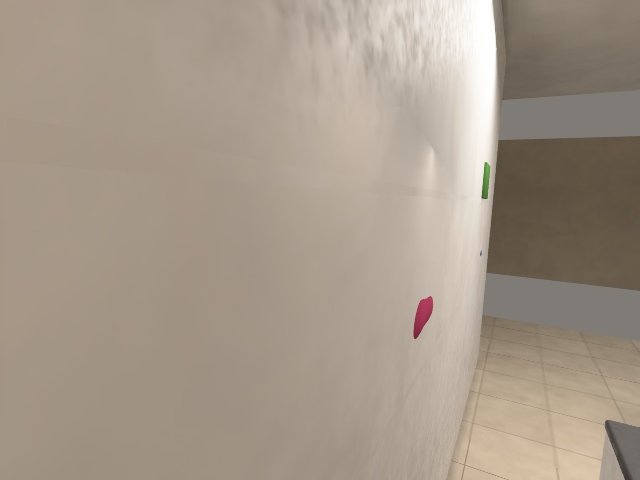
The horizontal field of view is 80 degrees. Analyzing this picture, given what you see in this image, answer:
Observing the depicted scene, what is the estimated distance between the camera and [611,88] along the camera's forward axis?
13.217 feet

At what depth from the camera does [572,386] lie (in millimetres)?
3041

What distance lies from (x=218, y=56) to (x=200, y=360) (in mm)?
226

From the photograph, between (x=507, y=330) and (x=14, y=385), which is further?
(x=507, y=330)

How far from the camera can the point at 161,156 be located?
0.788 ft

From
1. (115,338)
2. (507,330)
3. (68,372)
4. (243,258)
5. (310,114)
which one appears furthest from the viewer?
(507,330)

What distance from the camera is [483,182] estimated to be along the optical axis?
230.1 centimetres

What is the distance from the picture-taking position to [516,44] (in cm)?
302.1

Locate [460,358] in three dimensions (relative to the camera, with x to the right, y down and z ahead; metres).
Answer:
(0.761, 0.642, 2.051)

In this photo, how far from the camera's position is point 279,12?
337 mm

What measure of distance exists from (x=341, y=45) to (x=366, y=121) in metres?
0.12

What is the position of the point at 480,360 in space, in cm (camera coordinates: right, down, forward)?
(147.1, 110.4, 347.0)

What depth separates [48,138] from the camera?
182 millimetres

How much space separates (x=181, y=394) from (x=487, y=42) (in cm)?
211.3

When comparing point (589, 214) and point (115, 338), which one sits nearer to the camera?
point (115, 338)

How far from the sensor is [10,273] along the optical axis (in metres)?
0.17

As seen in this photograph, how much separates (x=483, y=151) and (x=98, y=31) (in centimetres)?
226.4

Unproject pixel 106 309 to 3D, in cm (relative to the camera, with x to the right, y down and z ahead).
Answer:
(-12.2, 4.0, 21.7)

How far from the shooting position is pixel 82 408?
0.21 metres

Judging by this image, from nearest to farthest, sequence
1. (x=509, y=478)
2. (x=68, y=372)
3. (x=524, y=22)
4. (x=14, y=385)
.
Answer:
(x=14, y=385) → (x=68, y=372) → (x=509, y=478) → (x=524, y=22)

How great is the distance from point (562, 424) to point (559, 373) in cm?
89.5

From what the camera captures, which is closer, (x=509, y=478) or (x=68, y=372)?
(x=68, y=372)

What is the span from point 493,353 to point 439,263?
295.4cm
